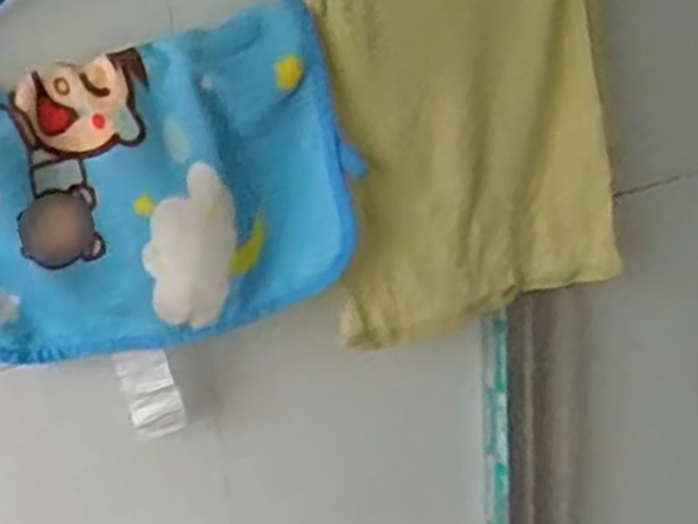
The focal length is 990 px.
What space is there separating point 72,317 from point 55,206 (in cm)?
6.1

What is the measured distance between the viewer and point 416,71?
0.58m

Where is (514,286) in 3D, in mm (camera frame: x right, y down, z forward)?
(115, 16, 677)

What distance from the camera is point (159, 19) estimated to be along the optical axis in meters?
0.54

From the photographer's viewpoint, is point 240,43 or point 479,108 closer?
point 240,43

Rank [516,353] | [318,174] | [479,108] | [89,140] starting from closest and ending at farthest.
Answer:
1. [89,140]
2. [318,174]
3. [479,108]
4. [516,353]

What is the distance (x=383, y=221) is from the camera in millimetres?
612

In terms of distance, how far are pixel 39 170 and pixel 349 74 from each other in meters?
0.18

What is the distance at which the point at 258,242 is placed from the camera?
0.56 meters

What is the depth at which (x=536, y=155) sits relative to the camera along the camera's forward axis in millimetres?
653

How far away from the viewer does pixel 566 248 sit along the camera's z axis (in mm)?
676

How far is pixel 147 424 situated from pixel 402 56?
0.26 meters

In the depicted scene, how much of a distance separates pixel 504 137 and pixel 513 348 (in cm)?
17.6

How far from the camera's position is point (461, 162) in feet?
2.02

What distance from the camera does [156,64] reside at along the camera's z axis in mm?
510

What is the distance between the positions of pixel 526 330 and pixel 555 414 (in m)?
0.09

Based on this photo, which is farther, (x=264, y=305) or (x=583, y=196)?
(x=583, y=196)

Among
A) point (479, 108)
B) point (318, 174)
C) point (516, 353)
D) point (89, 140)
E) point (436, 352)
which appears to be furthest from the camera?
point (436, 352)

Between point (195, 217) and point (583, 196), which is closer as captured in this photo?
point (195, 217)

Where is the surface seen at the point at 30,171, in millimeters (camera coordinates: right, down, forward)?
(-157, -45, 494)

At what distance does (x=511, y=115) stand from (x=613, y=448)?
0.88m

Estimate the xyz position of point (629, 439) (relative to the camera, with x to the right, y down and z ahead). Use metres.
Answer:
(0.393, 0.247, 1.373)

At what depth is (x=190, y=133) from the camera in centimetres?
51.9
